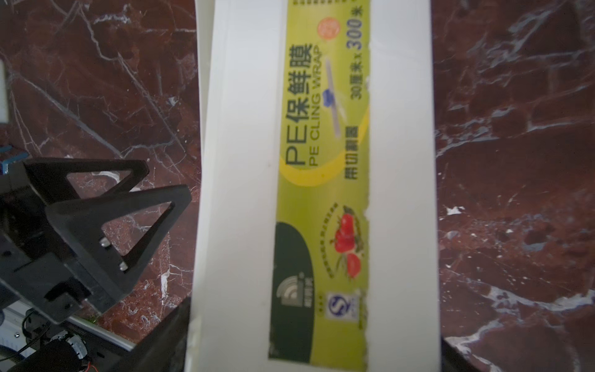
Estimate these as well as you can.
- How far do I shift left or right to line up with the yellow-green label at [319, 313], in millimeters?
- 4 mm right
